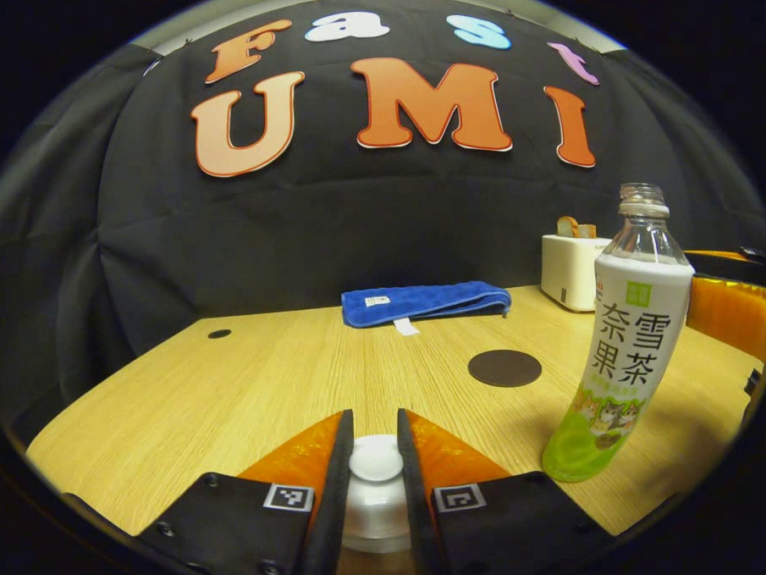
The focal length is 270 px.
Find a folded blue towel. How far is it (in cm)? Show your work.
Pixel: (422, 301)
Edges: (343, 315), (511, 302)
Size in pixels = √((511 − 343)² + (315 − 302)²) = 169 px
True size ≈ 33.5 cm
Depth = focal length × true size ÷ size in pixels = 270 × 33.5 ÷ 169 = 53.5 cm
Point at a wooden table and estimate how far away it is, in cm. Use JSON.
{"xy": [236, 388], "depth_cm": 31.1}
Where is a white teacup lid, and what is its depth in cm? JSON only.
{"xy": [376, 458], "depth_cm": 9.8}
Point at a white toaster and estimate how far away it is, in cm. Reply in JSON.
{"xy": [573, 269], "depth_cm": 40.5}
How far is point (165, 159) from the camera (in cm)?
43.7
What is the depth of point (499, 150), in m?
0.46
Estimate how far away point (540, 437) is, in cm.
17.2
